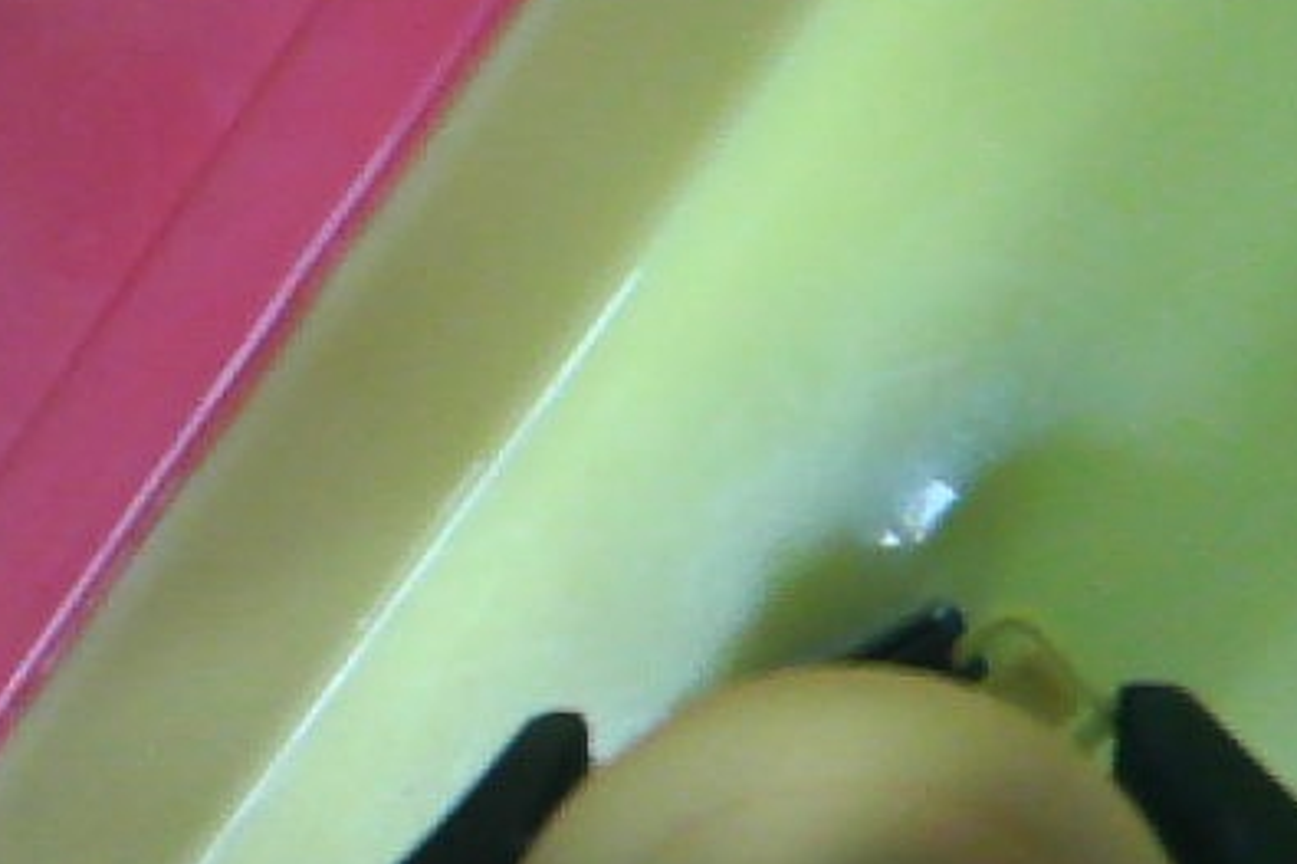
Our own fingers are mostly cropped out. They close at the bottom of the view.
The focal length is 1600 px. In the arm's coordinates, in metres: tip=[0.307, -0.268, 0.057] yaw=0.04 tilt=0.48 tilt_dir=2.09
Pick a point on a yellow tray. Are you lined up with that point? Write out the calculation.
Yellow tray: at (1200, 152)
Where the gripper would land: (869, 825)
Error right in the image ≈ 0.025 m
Error up in the image ≈ 0.053 m
Image right, in the arm's axes = (cos(yaw), sin(yaw)) = (cos(0.04), sin(0.04)) = (0.999, 0.040)
Image up, in the arm's axes = (-sin(yaw), cos(yaw)) = (-0.040, 0.999)
Move = error right * image right + error up * image up = 0.025 * (0.999, 0.040) + 0.053 * (-0.040, 0.999) = (0.023, 0.054) m
New position = tip + move = (0.307, -0.268) + (0.023, 0.054) = (0.330, -0.214) m
Length of the move = sqrt(0.023^2 + 0.054^2) = 0.059 m
Lined up (within 0.02 m)? 0.059 >= 0.02, so no
